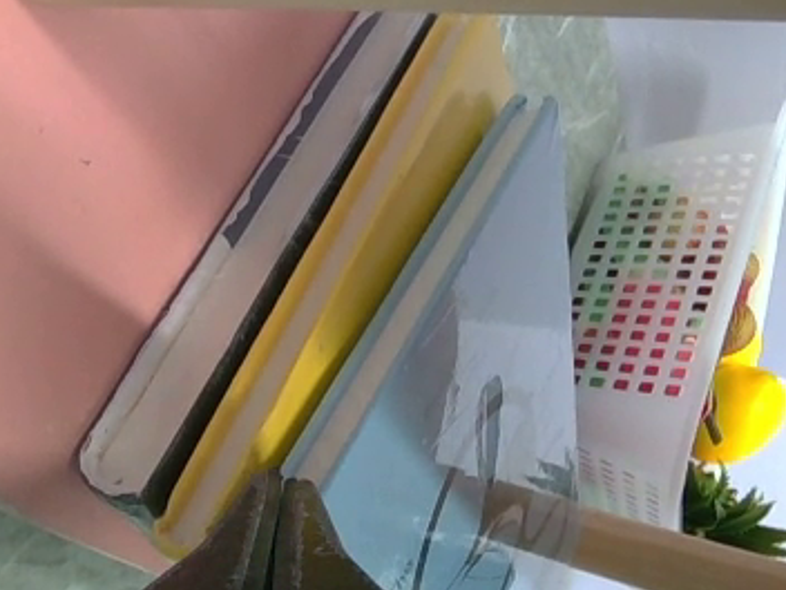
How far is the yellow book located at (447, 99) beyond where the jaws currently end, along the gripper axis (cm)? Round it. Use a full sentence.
To be level with the yellow book located at (447, 99), the gripper must still advance 10 cm.
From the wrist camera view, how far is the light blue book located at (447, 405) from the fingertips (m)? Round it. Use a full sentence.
Right now, the light blue book located at (447, 405) is 0.07 m from the gripper tips.
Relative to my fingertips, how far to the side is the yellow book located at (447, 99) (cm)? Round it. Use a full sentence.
With respect to the gripper tips, the lateral displacement of the yellow book located at (447, 99) is 3 cm right.
